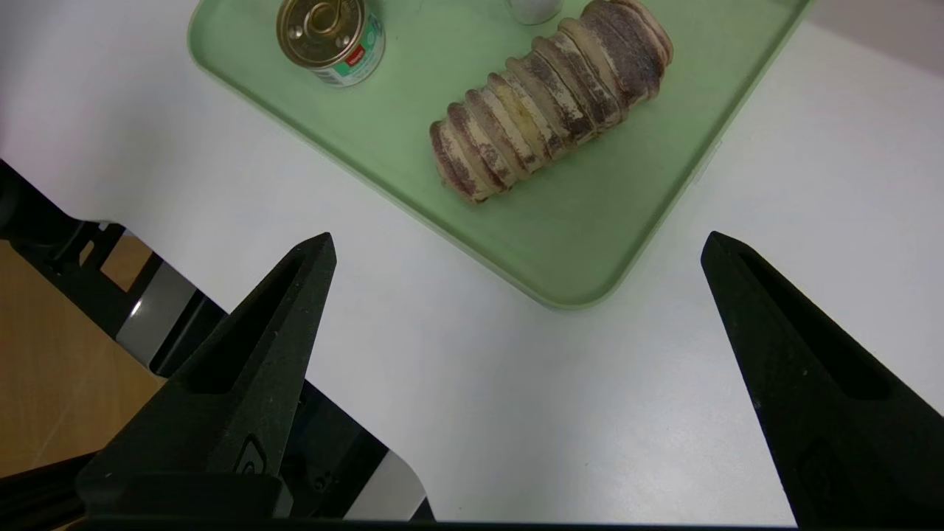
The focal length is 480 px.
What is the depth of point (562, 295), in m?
0.303
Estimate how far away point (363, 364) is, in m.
0.333
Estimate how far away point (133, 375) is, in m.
1.315
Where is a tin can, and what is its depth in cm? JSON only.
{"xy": [329, 30], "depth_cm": 31.4}
